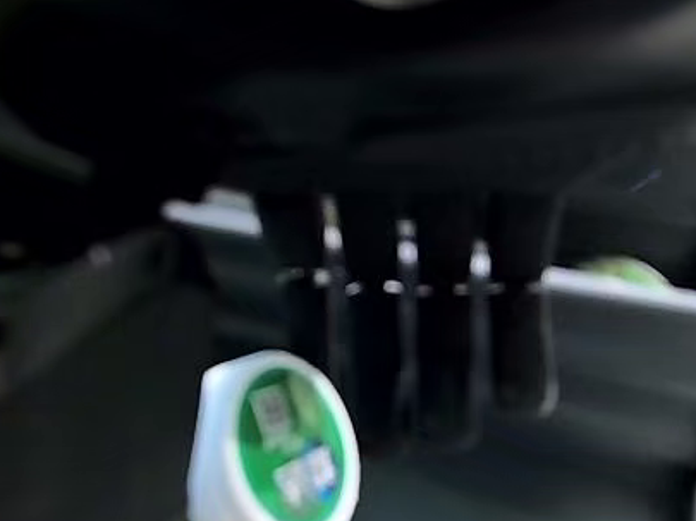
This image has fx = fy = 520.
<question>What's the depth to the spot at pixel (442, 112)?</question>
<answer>57 millimeters.</answer>
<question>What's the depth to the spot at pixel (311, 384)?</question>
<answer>116 millimeters.</answer>
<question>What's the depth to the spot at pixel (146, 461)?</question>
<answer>70 millimeters.</answer>
